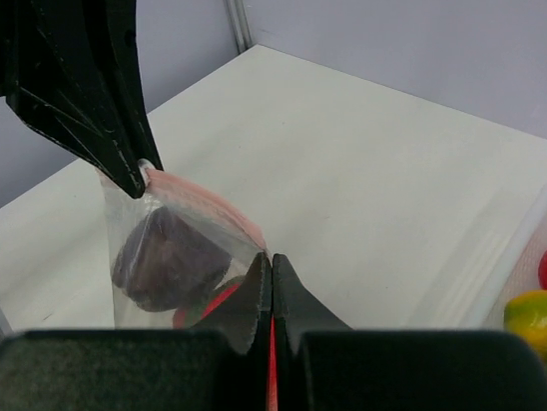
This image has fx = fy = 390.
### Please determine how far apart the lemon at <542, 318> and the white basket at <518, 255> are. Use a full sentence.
The estimated distance from the white basket at <518, 255> to the lemon at <542, 318> is 55 mm.

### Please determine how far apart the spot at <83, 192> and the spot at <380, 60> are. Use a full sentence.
The estimated distance from the spot at <380, 60> to the spot at <83, 192> is 566 mm.

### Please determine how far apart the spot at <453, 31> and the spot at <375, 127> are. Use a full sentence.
The estimated distance from the spot at <375, 127> to the spot at <453, 31> is 176 mm.

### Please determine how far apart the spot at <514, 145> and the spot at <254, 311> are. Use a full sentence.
The estimated distance from the spot at <254, 311> to the spot at <514, 145> is 612 mm.

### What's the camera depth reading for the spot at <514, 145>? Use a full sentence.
The spot at <514, 145> appears at a camera distance of 572 mm.

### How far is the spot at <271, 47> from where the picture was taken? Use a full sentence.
The spot at <271, 47> sits 885 mm from the camera.

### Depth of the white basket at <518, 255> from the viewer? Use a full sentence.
The z-distance from the camera to the white basket at <518, 255> is 344 mm.

